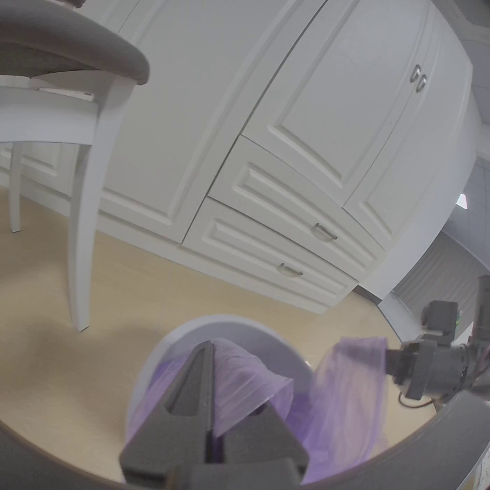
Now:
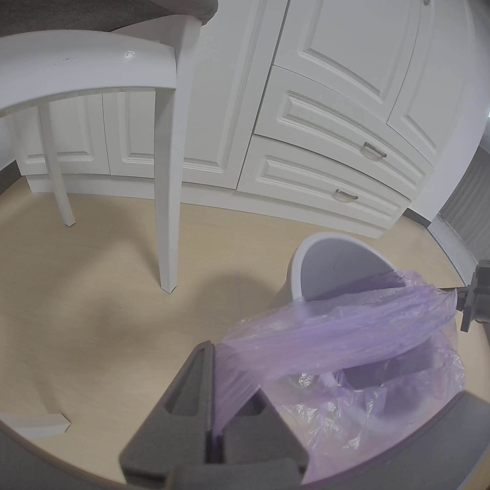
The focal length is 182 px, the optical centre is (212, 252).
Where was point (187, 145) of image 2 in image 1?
[143, 191]
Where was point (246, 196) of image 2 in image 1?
[190, 252]
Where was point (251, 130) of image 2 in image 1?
[206, 192]
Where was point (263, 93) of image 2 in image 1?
[225, 159]
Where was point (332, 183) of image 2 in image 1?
[278, 256]
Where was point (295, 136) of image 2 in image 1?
[247, 206]
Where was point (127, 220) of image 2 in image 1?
[67, 245]
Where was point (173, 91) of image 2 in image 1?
[89, 147]
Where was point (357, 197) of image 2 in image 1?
[302, 273]
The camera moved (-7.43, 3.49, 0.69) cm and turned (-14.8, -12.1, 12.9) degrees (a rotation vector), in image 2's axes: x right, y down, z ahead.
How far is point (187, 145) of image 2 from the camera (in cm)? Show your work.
Same point in image 1: (143, 191)
Lens distortion: too large to triangulate
Estimated depth ≈ 45.1 cm
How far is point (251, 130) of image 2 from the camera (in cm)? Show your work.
Same point in image 1: (206, 192)
Lens distortion: too large to triangulate
Estimated depth ≈ 41.6 cm
